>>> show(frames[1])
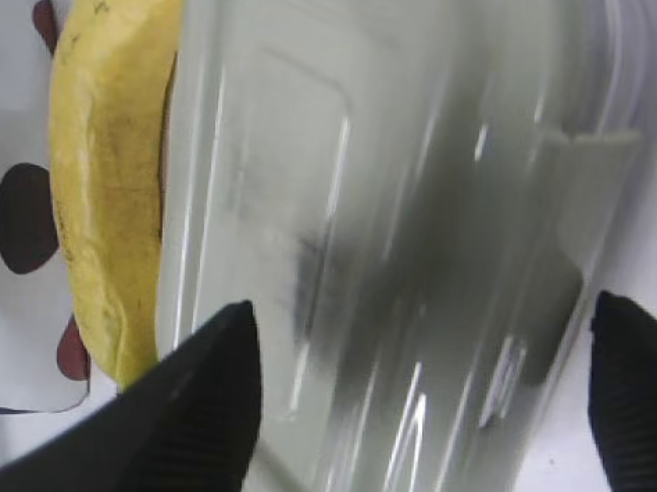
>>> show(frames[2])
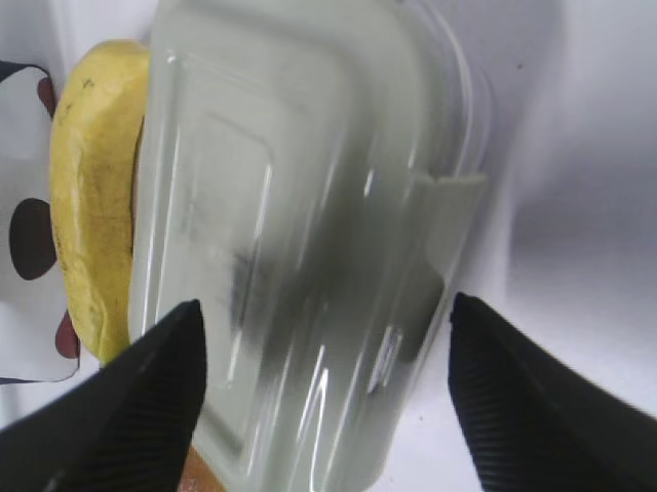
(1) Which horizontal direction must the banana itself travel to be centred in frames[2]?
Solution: Right.
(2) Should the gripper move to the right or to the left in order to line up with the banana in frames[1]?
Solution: Left.
